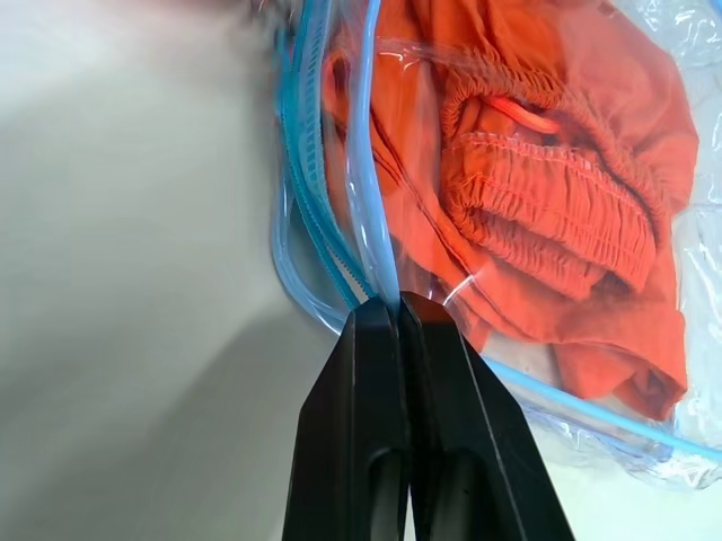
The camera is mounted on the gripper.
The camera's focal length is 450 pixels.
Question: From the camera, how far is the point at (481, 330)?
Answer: 140 millimetres

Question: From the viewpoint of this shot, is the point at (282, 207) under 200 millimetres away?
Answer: yep

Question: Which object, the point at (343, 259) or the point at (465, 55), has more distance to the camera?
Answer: the point at (465, 55)

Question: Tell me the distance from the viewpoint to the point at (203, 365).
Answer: 103 millimetres

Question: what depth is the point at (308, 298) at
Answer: 115 millimetres

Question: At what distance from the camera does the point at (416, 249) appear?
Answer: 121 millimetres

